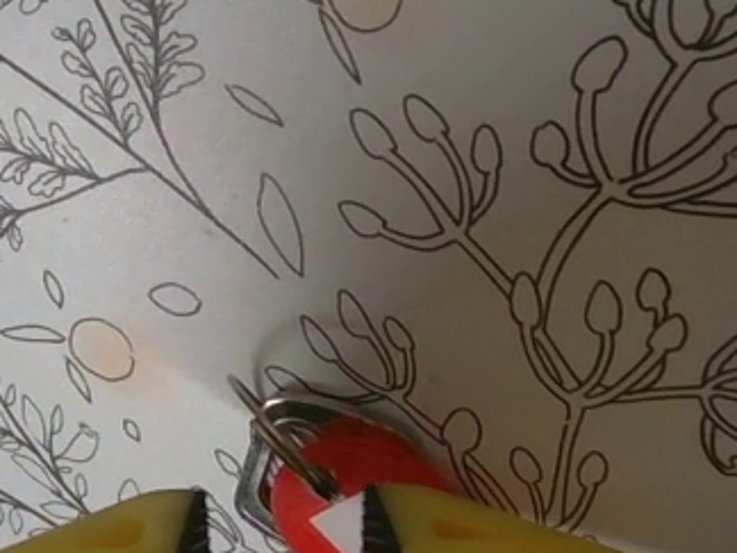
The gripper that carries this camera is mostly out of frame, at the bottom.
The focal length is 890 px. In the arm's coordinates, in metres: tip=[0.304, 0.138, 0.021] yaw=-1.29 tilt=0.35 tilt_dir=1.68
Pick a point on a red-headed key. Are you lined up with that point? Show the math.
Red-headed key: at (342, 472)
Going straight down, the gripper lands at: (305, 487)
Gap right in the picture: about 0.005 m
Gap up in the picture: about 0.004 m
Picture right, in the arm's axes = (cos(yaw), sin(yaw)) = (cos(-1.29), sin(-1.29)) = (0.277, -0.961)
Picture up, in the arm's axes = (-sin(yaw), cos(yaw)) = (0.961, 0.277)
Move = gap right * picture right + gap up * picture up = 0.005 * (0.277, -0.961) + 0.004 * (0.961, 0.277) = (0.005, -0.004) m
New position = tip + move = (0.304, 0.138) + (0.005, -0.004) = (0.309, 0.134) m
Distance to move = sqrt(0.005^2 + (-0.004)^2) = 0.006 m
Lined up (within 0.02 m)? 0.006 < 0.02, so yes
